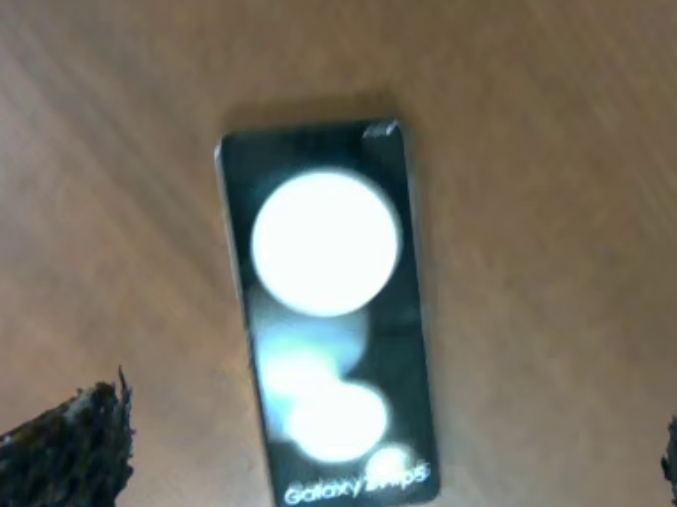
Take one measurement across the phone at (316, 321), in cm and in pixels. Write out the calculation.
Physical size ≈ 7.0 cm
Endpoints: (247, 330), (421, 310)
Apparent size = √((421 - 247)² + (330 - 310)²) = 175 px
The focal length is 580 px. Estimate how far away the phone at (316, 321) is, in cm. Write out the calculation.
Distance from the camera = focal length × physical size / apparent size = 580 × 7.0 / 175 = 23.2 cm
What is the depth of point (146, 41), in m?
0.215
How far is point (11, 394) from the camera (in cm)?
22.5
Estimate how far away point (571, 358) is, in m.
0.256
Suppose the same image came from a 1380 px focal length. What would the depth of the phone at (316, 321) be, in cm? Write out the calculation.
Distance from the camera = focal length × physical size / apparent size = 1380 × 7.0 / 175 = 55.2 cm
